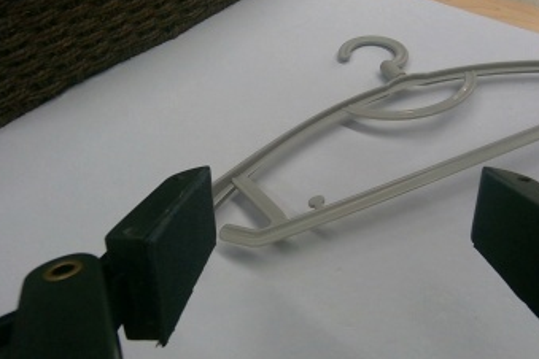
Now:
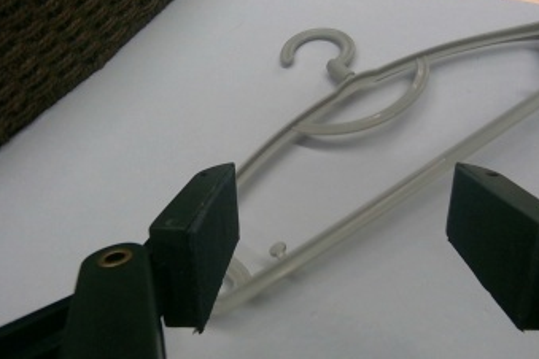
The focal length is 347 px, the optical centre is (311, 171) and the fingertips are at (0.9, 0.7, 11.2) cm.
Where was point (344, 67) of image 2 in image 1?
[397, 68]
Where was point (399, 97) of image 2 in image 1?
[445, 99]
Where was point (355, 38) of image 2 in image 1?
[409, 48]
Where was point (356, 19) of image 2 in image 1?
[413, 34]
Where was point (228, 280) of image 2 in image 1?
[265, 220]
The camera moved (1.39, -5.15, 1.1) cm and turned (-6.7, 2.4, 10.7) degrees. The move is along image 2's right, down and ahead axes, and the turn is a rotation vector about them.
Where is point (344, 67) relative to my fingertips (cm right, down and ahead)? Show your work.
Match in image 1: (397, 68)
Lens distortion: small
Corrected for the turn = (397, 68) rotated by (6.7, -2.4, -10.7) degrees = (360, 10)
Shift in y = 10 − 67 = -57 px
Pixels from centre = 10 − 171 = -161 px
Depth = (focal length × move down − pixels from centre × move ahead) / shift = (347 × (-5.15) − (-161) × 1.1) / (-57) = (-1787.05 − (-177.1)) / (-57) = -1609.95 / (-57) = 28.2 cm
Right of the camera = (x − centre x) × depth / focal length = (344 − 311) × 28.2 / 347 = 2.7 cm
Down from the camera = (y − centre y) × depth / focal length = (67 − 171) × 28.2 / 347 = -8.5 cm
Offset = (right, down, depth) − fingertips = (2.7, -8.5, 28.2) − (0.9, 0.7, 11.2) = (1.8, -9.2, 17.0) cm
Between the fingers? no
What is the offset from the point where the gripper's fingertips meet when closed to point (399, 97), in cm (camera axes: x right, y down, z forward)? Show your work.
Match in image 1: (445, 99)
Lens distortion: small
Corrected for the turn = (445, 99) rotated by (6.7, -2.4, -10.7) degrees = (413, 34)
Shift in y = 34 − 97 = -63 px
Pixels from centre = 34 − 171 = -137 px
Depth = (focal length × move down − pixels from centre × move ahead) / shift = (347 × (-5.15) − (-137) × 1.1) / (-63) = (-1787.05 − (-150.7)) / (-63) = -1636.35 / (-63) = 26.0 cm
Right of the camera = (x − centre x) × depth / focal length = (399 − 311) × 26.0 / 347 = 6.6 cm
Down from the camera = (y − centre y) × depth / focal length = (97 − 171) × 26.0 / 347 = -5.5 cm
Offset = (right, down, depth) − fingertips = (6.6, -5.5, 26.0) − (0.9, 0.7, 11.2) = (5.7, -6.2, 14.8) cm
Between the fingers? no
